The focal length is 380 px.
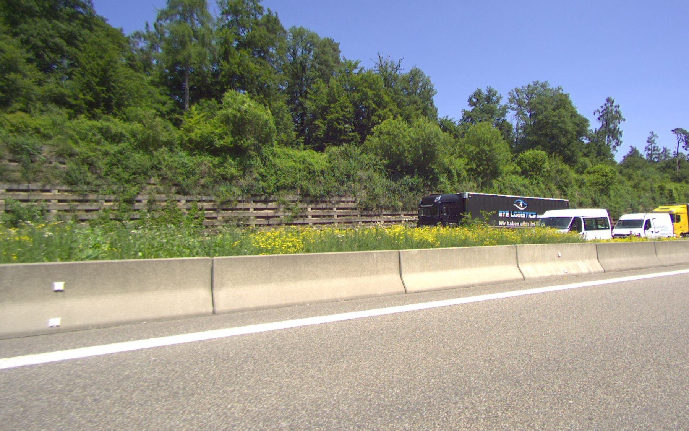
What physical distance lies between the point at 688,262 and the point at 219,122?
91.0ft

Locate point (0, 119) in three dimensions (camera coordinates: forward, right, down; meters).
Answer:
(23.52, -20.99, -5.64)

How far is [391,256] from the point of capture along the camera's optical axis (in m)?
7.36

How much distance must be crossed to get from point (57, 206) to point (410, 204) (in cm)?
2726

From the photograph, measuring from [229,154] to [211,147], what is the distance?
1648 mm

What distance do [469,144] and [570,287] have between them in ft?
120

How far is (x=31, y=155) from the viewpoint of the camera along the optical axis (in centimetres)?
2342

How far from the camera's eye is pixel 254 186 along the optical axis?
95.9ft

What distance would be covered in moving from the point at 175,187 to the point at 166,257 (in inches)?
900

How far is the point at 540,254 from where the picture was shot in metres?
9.55

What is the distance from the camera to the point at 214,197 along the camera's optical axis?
27771mm

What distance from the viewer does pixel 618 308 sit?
6.15 m

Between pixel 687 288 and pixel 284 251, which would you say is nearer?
pixel 284 251

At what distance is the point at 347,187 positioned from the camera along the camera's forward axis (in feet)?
111

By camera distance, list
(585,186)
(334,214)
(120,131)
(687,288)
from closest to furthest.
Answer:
(687,288)
(120,131)
(334,214)
(585,186)

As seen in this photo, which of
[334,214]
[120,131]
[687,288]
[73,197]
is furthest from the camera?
[334,214]

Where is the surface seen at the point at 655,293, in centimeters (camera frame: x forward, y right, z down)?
(742, 628, 152)

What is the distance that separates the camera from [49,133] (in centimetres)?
2434

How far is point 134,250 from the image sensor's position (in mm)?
5763

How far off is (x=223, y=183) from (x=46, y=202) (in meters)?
10.5

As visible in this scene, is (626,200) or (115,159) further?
(626,200)

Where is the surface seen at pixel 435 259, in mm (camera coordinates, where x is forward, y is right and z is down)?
(7890, 1930, 898)

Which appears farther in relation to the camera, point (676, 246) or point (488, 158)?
point (488, 158)
